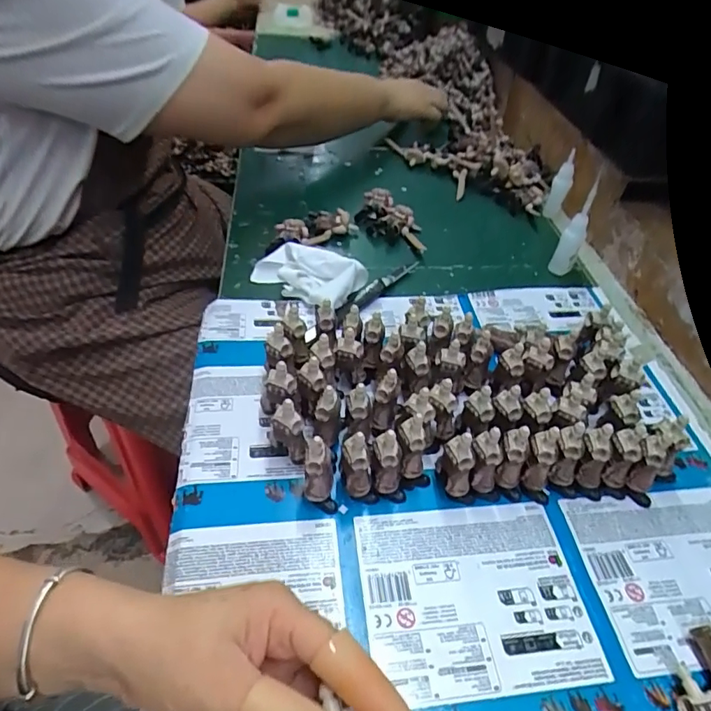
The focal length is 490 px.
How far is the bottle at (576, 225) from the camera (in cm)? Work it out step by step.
Edge pixels: (603, 166), (556, 276)
True size ≈ 12.7 cm
Size in the image = √((603 - 556)² + (276 - 166)²) = 120 px
Distance = focal length × true size / size in the image = 490 × 12.7 / 120 = 51.9 cm
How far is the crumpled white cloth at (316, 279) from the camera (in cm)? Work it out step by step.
Edge pixels: (261, 259), (360, 290)
True size ≈ 10.5 cm
Size in the image = √((360 - 261)² + (290 - 259)²) = 104 px
Distance = focal length × true size / size in the image = 490 × 10.5 / 104 = 49.5 cm
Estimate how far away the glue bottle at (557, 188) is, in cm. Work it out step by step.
Edge pixels: (575, 149), (544, 216)
True size ≈ 9.4 cm
Size in the image = √((575 - 544)² + (216 - 149)²) = 74 px
Distance = focal length × true size / size in the image = 490 × 9.4 / 74 = 62.2 cm
